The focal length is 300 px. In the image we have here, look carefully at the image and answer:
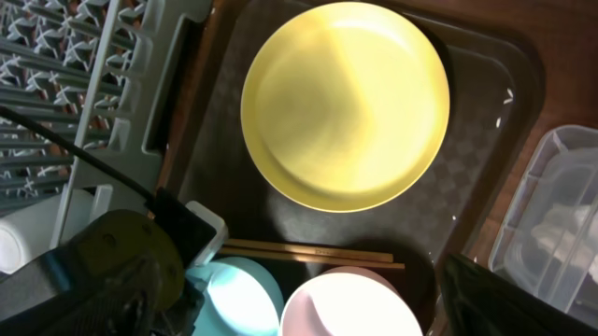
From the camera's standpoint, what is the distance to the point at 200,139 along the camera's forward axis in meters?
0.33

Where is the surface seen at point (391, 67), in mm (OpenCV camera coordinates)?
(85, -88, 269)

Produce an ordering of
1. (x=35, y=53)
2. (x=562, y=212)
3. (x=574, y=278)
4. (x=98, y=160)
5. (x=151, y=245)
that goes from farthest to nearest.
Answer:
(x=35, y=53) → (x=98, y=160) → (x=562, y=212) → (x=574, y=278) → (x=151, y=245)

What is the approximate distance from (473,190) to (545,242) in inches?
2.42

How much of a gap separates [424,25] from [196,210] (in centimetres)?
25.1

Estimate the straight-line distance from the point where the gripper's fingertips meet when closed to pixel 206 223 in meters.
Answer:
0.16

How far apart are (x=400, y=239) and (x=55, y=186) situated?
1.326 ft

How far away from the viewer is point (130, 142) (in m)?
0.30

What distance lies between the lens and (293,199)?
0.29 metres

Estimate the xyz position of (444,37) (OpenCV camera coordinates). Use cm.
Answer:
(12.7, -11.1, 25.9)

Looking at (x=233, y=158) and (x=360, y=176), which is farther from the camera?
(x=233, y=158)

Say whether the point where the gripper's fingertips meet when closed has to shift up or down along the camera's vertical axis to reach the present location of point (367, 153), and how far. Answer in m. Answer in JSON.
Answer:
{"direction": "up", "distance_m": 0.047}

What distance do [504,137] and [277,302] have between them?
25.5 cm

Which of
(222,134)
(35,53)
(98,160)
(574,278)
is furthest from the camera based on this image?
(35,53)

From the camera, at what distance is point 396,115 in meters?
0.27

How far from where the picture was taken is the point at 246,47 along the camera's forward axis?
31.1cm

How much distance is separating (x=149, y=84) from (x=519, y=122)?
33.2 centimetres

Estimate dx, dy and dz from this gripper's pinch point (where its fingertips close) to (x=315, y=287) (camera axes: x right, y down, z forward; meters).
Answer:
(0.018, 0.079, 0.188)

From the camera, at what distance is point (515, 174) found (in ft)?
0.81

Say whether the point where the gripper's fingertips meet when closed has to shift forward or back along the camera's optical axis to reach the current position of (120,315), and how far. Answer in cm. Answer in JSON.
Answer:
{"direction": "back", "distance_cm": 2.0}

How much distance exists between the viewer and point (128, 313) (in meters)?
0.08

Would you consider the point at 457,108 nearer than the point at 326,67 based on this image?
Yes

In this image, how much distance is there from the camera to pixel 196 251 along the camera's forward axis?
0.23 m

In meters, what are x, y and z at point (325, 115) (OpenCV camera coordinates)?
(0.028, -0.049, 0.290)

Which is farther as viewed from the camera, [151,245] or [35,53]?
[35,53]

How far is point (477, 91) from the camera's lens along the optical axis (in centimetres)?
25.3

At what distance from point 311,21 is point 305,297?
0.26 meters
